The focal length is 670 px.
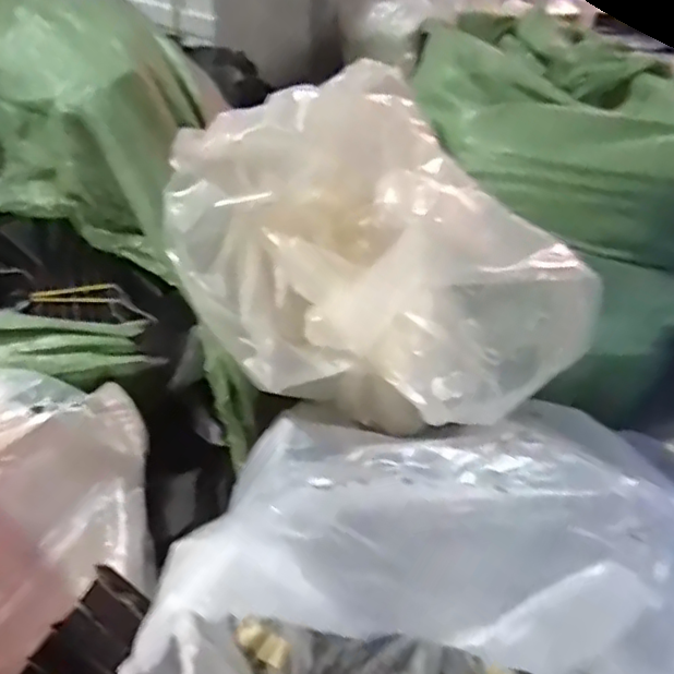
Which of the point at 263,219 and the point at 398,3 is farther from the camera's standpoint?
the point at 398,3

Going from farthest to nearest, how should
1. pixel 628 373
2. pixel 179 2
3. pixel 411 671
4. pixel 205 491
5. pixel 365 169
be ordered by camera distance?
1. pixel 179 2
2. pixel 628 373
3. pixel 205 491
4. pixel 365 169
5. pixel 411 671

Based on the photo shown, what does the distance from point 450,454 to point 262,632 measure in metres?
0.203

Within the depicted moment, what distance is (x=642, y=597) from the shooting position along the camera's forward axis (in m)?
0.438

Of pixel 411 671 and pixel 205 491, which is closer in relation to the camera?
pixel 411 671

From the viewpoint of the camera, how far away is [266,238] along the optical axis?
0.553m

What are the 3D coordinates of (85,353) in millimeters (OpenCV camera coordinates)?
(-241, 16, 638)

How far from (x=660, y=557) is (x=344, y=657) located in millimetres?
241

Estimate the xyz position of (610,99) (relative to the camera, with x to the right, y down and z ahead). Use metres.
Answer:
(0.320, -0.278, 0.781)

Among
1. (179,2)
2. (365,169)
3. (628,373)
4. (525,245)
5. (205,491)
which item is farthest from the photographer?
(179,2)

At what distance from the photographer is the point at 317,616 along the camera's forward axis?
0.408 meters

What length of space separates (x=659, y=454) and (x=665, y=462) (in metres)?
0.017

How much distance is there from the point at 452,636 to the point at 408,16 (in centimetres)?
124.0

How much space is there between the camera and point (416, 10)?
1340mm

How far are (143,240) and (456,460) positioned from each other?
34.9 centimetres

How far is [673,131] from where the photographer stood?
0.648 metres

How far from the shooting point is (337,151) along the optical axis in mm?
556

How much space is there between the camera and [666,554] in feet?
1.410

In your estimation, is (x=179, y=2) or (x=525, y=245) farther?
(x=179, y=2)

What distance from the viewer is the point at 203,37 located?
1.276 meters

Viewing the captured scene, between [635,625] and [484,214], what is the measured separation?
0.966 feet

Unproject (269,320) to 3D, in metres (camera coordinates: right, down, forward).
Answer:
(-0.057, -0.014, 0.563)

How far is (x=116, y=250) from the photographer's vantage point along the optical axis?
64.2 centimetres
